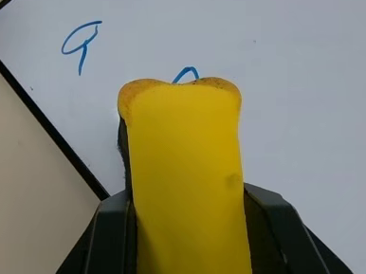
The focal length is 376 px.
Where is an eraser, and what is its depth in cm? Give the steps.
Pixel: (188, 195)
Endpoints: (134, 208), (242, 201)
Size in pixels = sqrt((242 - 134)**2 + (208 - 201)**2) = 108 px
Physical size ~ 2.6 cm
Distance from the camera = focal length * physical size / size in pixels = 376 * 2.6 / 108 = 9.1 cm
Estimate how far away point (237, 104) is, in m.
0.102
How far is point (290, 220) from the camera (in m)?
0.077
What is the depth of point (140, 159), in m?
0.092
